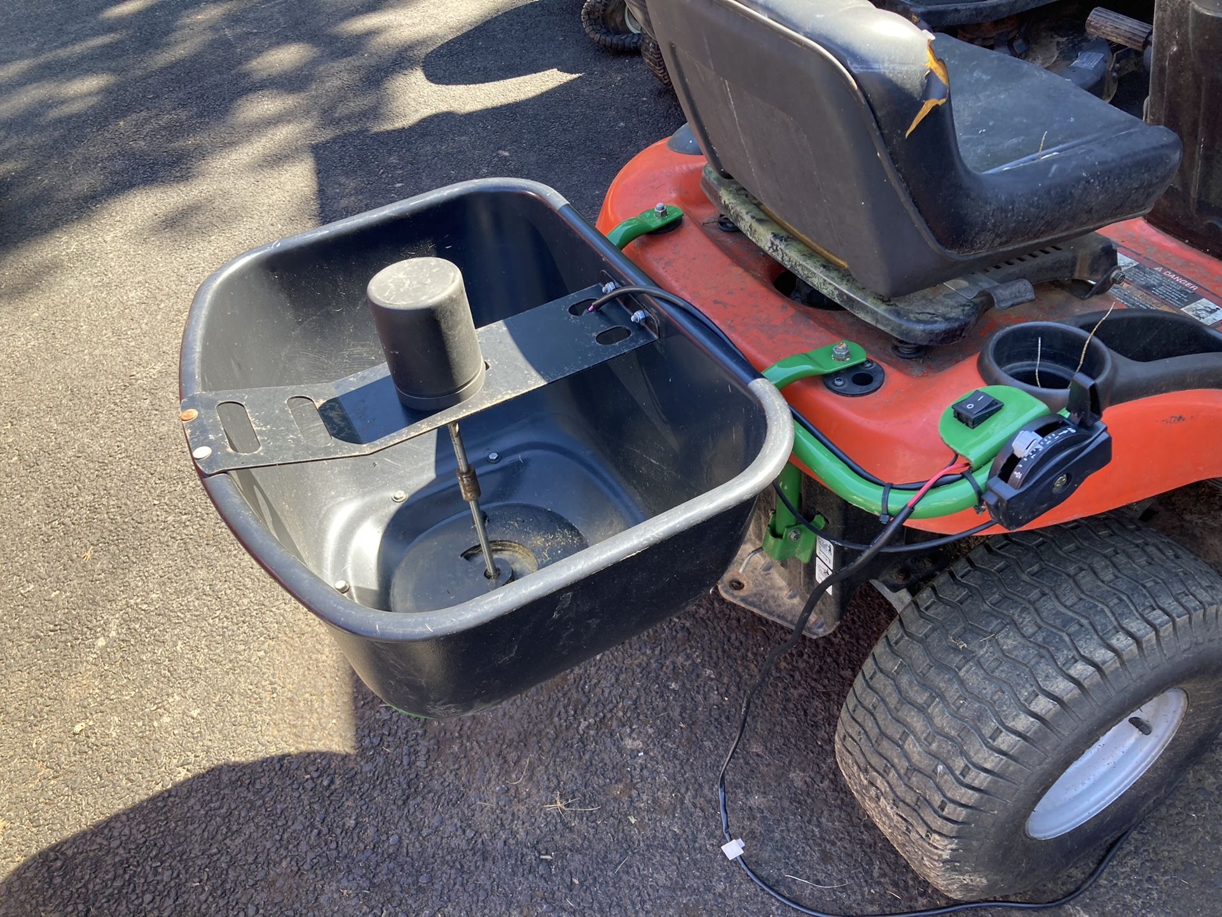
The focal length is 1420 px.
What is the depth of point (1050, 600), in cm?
123.9
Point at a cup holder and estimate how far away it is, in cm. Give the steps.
Location: (1045, 360)
Opposite edges: (980, 356), (1112, 364)
Size in the image = sqrt((1112 - 980)^2 + (364 - 356)^2) = 132 px
Actual size ≈ 11.4 cm
Distance from the camera = focal length * actual size / size in the image = 1420 * 11.4 / 132 = 122.6 cm
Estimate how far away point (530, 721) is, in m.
1.574
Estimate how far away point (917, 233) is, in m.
1.185
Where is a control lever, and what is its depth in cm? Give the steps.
Location: (1049, 458)
Opposite edges: (995, 520), (1101, 399)
Size in the image = sqrt((1101 - 995)^2 + (520 - 399)^2) = 161 px
Actual size ≈ 12.5 cm
Distance from the camera = focal length * actual size / size in the image = 1420 * 12.5 / 161 = 110.2 cm
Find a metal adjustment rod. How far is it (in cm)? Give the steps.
Location: (472, 499)
Opposite edges: (453, 423), (494, 580)
Size in the image = sqrt((494 - 453)^2 + (580 - 423)^2) = 162 px
Actual size ≈ 15.6 cm
Distance from the camera = focal length * actual size / size in the image = 1420 * 15.6 / 162 = 136.7 cm
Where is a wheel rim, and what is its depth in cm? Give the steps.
Location: (1109, 767)
Opposite edges: (1032, 837), (1187, 695)
Size in the image = sqrt((1187 - 1032)^2 + (837 - 695)^2) = 210 px
Actual size ≈ 20.4 cm
Distance from the camera = focal length * actual size / size in the image = 1420 * 20.4 / 210 = 137.9 cm
